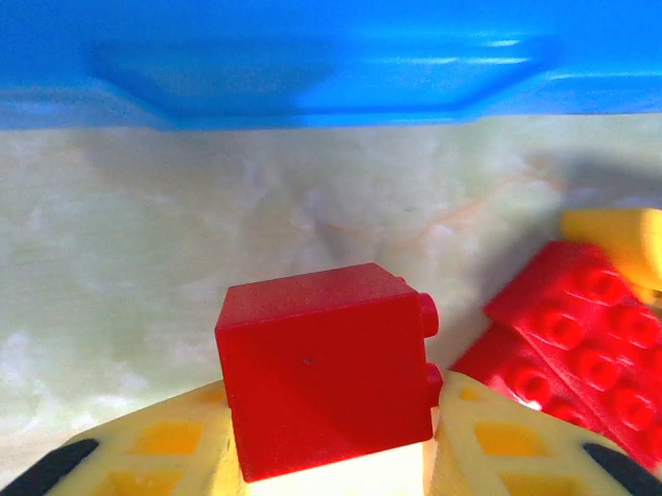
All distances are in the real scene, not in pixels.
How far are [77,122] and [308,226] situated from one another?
0.203 feet

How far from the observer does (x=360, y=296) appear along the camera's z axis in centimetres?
8.3

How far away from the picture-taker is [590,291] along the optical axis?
0.351ft

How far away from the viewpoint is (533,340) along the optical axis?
0.356 ft

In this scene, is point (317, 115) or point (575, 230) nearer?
point (317, 115)

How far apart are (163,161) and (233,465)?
0.082 m

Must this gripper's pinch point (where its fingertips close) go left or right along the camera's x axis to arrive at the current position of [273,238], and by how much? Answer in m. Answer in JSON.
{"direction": "left", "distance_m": 0.018}

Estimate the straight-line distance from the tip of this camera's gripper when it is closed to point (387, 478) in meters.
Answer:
0.058

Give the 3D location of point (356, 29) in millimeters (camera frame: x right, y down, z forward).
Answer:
(4, -33, 61)

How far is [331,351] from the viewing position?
7.8cm

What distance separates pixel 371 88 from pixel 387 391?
5.8cm

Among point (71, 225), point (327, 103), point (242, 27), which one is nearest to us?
point (242, 27)

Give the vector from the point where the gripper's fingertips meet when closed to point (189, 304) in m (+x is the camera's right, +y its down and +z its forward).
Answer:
(-0.042, -0.013, 0.022)

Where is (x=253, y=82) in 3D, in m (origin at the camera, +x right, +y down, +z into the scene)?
(-0.013, -0.029, 0.070)

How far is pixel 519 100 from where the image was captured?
84 millimetres

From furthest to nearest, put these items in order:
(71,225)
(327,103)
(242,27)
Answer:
(71,225)
(327,103)
(242,27)

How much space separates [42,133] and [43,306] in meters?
0.048

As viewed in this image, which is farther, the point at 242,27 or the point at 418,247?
the point at 418,247

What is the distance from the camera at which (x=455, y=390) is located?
8.1cm

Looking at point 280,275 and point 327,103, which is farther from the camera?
point 280,275

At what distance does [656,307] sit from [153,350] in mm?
147

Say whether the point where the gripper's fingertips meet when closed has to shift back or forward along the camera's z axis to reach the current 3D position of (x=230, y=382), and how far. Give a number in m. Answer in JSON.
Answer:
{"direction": "back", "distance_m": 0.019}

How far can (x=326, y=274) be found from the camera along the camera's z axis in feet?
0.356

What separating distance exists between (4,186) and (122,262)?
0.037 metres

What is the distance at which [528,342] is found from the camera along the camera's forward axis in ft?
0.357

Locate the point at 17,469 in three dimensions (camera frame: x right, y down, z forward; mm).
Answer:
(-90, 64, 116)

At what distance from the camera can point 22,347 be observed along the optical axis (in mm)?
114
